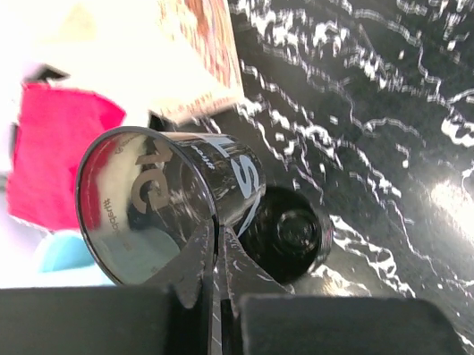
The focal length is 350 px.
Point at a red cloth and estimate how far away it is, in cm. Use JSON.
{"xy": [63, 120], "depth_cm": 53.9}
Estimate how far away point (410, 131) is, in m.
0.385
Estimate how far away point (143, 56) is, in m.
0.331
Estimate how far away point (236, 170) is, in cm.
19.1
